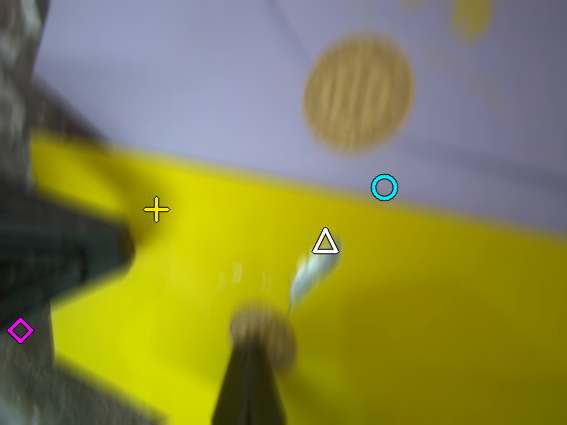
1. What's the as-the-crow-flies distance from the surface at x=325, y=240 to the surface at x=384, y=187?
0.021 meters
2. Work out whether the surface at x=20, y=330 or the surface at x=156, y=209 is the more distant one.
The surface at x=20, y=330
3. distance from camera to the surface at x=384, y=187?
0.079 meters
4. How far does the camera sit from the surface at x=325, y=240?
0.084 meters
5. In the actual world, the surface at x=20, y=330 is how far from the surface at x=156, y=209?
0.131 meters
